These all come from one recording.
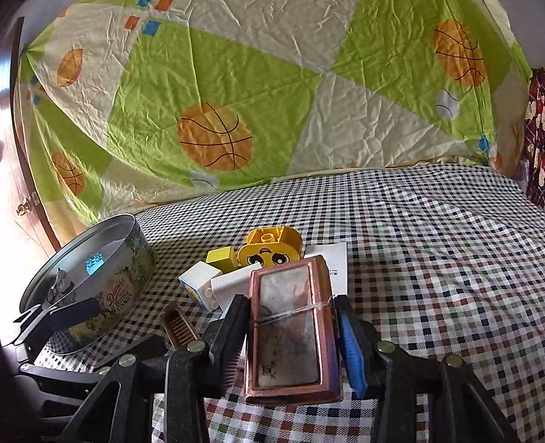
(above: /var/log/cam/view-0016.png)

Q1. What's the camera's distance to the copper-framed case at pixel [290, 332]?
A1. 9.5 cm

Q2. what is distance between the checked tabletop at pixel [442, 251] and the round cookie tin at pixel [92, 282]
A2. 37.4 cm

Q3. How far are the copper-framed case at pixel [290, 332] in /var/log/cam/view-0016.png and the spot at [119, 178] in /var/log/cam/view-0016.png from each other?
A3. 63.6 cm

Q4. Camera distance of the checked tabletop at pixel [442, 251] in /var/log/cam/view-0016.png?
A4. 20.4 cm

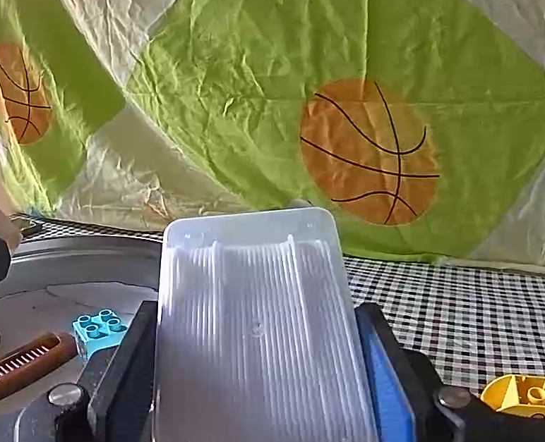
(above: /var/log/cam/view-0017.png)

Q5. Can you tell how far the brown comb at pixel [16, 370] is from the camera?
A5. 24.2 cm

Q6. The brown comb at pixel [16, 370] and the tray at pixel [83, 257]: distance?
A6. 15.2 cm

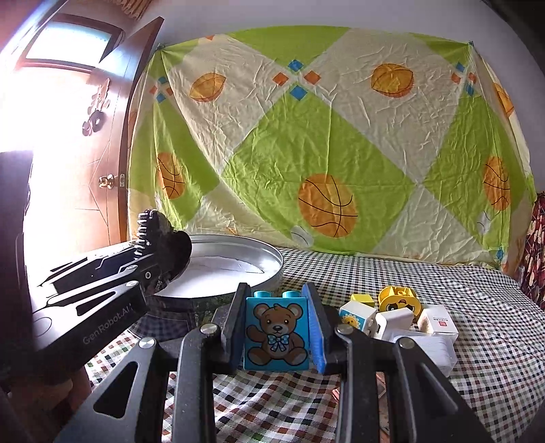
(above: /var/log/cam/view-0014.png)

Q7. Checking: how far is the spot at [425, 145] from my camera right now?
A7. 40.0 cm

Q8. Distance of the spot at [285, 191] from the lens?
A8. 53.2 cm

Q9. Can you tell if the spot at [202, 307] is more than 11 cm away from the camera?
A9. yes

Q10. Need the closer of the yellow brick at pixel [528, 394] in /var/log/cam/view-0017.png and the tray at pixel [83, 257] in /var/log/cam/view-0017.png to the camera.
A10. the yellow brick

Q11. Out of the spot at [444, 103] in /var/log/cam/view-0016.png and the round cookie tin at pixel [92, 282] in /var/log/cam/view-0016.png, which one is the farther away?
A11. the spot at [444, 103] in /var/log/cam/view-0016.png

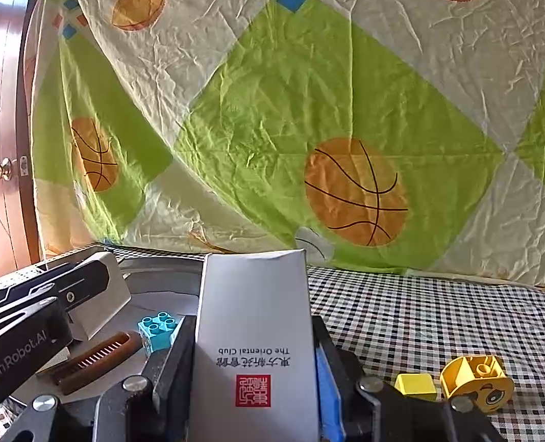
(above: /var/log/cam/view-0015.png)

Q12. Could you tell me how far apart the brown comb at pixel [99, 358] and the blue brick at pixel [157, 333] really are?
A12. 6.6 cm

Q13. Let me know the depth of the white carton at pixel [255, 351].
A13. 9.5 cm

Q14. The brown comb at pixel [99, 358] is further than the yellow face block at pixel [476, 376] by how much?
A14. 5.2 cm

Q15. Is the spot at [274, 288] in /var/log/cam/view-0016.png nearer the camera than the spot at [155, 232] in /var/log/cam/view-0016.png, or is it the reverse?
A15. the spot at [274, 288] in /var/log/cam/view-0016.png

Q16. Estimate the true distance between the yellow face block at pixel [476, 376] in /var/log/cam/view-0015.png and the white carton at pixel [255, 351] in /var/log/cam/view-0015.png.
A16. 19.6 cm

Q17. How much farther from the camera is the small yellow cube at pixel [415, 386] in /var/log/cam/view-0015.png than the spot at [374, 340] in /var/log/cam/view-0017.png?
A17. 9.2 cm

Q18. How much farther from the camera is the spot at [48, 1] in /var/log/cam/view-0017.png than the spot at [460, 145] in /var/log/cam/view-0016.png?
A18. 15.5 cm

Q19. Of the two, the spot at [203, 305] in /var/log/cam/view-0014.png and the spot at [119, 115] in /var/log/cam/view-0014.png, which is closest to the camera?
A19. the spot at [203, 305] in /var/log/cam/view-0014.png

